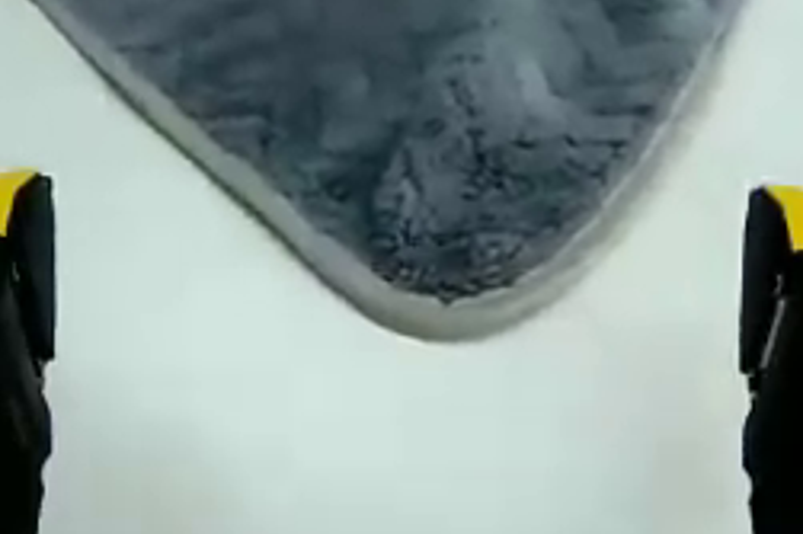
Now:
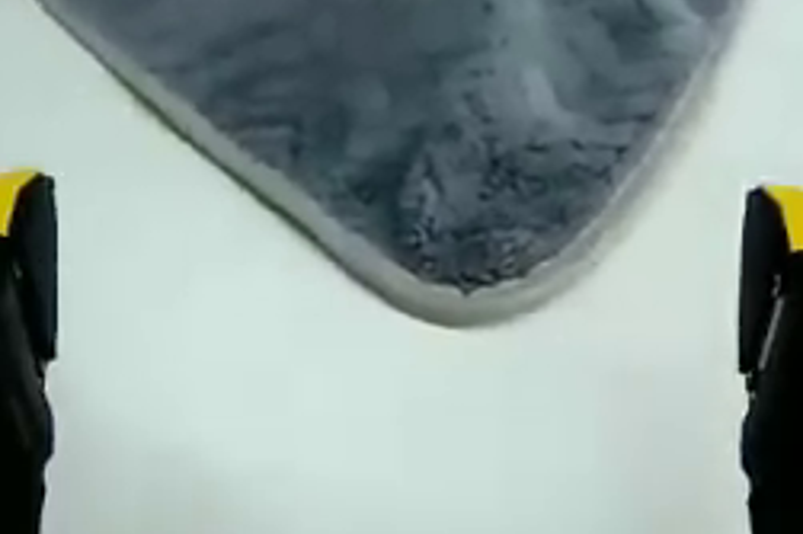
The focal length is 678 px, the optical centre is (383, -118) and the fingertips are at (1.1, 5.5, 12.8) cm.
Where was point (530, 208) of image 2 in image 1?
[518, 210]
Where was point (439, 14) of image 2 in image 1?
out of view
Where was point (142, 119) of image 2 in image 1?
[114, 106]
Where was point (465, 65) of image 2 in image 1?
[452, 49]
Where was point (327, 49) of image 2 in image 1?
[306, 29]
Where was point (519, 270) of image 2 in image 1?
[505, 279]
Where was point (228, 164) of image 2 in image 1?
[198, 156]
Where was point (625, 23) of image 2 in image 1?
[623, 5]
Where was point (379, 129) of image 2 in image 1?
[357, 119]
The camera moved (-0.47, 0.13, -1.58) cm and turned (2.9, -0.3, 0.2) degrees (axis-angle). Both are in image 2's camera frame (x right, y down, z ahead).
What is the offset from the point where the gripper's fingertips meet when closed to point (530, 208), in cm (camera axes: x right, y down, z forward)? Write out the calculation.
Match in image 1: (518, 210)
Lens distortion: significant, but it mostly cancels in the depth
With the camera's turn undone = (518, 210) rotated by (-2.9, 0.3, -0.2) degrees = (527, 253)
Parallax in y = 253 - 208 = 45 px
Pixels from centre = 253 - (-118) = 371 px
Depth = (focal length × move down - pixels from centre × move ahead) / parallax = (678 × 0.13 - 371 × (-1.58)) / 45 = (88.14 - (-586.18)) / 45 = 674.32 / 45 = 15.0 cm
Right of the camera ≈ 3.6 cm
Down from the camera ≈ 8.0 cm
From the fingertips = (right, down, depth) - fingertips = (3.6, 8.0, 15.0) - (1.1, 5.5, 12.8) = (2.5, 2.5, 2.2) cm
Would the fingertips close on that exact spot? no
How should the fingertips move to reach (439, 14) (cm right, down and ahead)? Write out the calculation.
Match in image 1: out of view, so can't triangulate
Depth by eye ≈ 25.5 cm
Right of the camera = (x - centre x) × depth / focal length = (439 - 383) × 25.5 / 678 = 2.1 cm
Down from the camera = (y - centre y) × depth / focal length = (14 - (-118)) × 25.5 / 678 = 5.0 cm
From the fingertips = (right, down, depth) - fingertips = (2.1, 5.0, 25.5) - (1.1, 5.5, 12.8) = (1.0, -0.5, 12.7) cm
Would the fingertips close on that exact spot? no
